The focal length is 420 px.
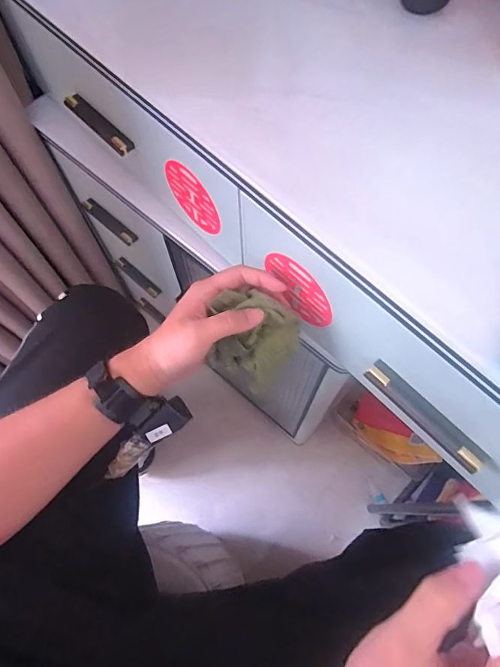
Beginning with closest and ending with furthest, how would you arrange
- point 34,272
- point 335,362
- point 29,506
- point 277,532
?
point 29,506 < point 335,362 < point 34,272 < point 277,532

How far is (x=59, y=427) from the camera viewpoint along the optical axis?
38.2cm

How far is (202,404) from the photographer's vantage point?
0.997 m

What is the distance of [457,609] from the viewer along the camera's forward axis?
22.7cm

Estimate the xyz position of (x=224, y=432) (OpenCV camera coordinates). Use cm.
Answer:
(-5.9, 23.1, 98.7)

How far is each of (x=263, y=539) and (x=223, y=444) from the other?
220mm

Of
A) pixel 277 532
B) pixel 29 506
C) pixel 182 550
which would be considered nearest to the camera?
pixel 29 506

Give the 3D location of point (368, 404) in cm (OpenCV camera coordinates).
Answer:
(28.3, 17.0, 100.8)

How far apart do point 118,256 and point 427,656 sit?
756 mm

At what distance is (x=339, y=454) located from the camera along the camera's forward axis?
0.953 m

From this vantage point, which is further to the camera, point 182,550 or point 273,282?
point 182,550

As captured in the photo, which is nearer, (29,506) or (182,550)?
(29,506)

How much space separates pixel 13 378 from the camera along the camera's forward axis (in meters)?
0.467

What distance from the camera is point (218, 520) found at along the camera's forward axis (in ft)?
3.033

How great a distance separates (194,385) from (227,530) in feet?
1.073

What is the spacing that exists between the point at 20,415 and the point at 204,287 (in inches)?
8.26

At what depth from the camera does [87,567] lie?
0.437 metres

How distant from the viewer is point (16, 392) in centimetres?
46.3

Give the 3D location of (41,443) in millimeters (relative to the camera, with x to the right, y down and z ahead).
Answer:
(-187, 99, 378)

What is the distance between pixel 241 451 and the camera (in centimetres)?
97.3

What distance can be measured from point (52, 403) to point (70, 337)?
119 millimetres

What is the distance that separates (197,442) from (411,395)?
0.697 metres

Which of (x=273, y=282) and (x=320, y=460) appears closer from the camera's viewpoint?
(x=273, y=282)
